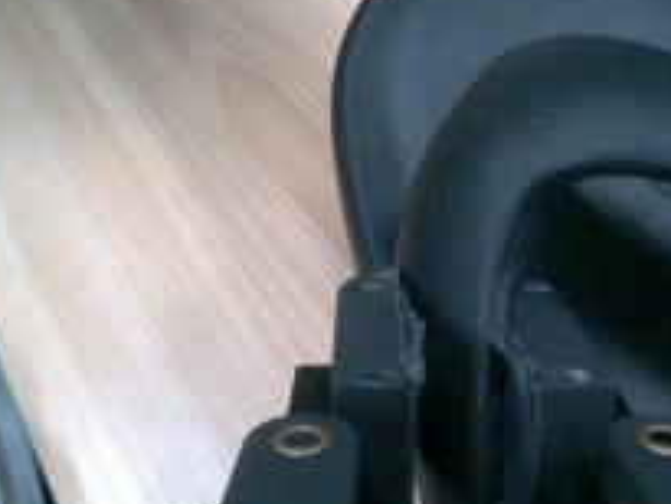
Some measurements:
farther from viewpoint point 139,44 vs point 633,358 ... Point 139,44.
nearer the camera, point 44,93 or point 1,371 ... Point 1,371.
camera distance point 148,230 minus point 436,400 ... 17 cm.
